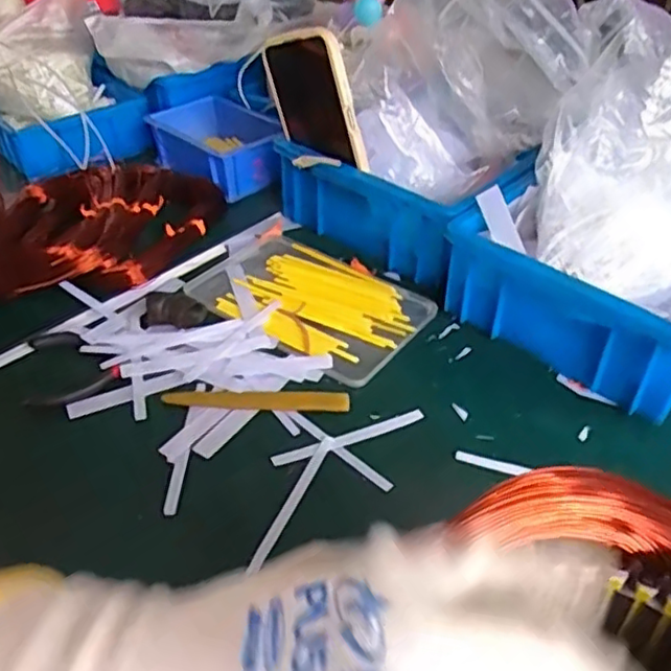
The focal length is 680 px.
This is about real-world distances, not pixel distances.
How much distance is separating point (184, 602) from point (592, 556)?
0.135 meters

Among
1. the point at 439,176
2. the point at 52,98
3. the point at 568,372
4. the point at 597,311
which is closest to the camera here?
the point at 597,311

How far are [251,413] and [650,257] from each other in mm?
302

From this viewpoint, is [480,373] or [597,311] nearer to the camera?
[597,311]

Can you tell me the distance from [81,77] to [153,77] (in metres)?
0.095

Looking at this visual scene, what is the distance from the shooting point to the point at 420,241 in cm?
56.2

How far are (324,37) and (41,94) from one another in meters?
0.364

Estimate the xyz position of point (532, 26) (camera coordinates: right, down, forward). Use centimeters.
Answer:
(14.4, -22.5, 49.7)

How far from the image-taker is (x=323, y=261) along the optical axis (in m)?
0.614

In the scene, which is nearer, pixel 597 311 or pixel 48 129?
pixel 597 311

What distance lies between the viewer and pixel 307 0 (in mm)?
814

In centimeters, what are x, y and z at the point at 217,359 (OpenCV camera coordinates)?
(-8.7, 1.7, 50.6)

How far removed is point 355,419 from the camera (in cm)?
46.9

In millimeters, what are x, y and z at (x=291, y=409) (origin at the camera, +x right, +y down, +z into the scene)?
(-31, 52, 477)

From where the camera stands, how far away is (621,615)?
225 millimetres

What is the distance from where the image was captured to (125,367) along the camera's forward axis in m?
0.497

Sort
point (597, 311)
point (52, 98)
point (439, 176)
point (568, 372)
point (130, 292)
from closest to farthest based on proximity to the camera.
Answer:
point (597, 311)
point (568, 372)
point (130, 292)
point (439, 176)
point (52, 98)

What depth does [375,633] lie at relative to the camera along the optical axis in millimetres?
138

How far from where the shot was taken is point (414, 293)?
58.6 cm

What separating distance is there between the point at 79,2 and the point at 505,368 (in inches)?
24.33

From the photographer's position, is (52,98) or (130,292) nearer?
(130,292)

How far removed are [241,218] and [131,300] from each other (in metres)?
0.155

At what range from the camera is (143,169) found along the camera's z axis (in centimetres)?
65.3
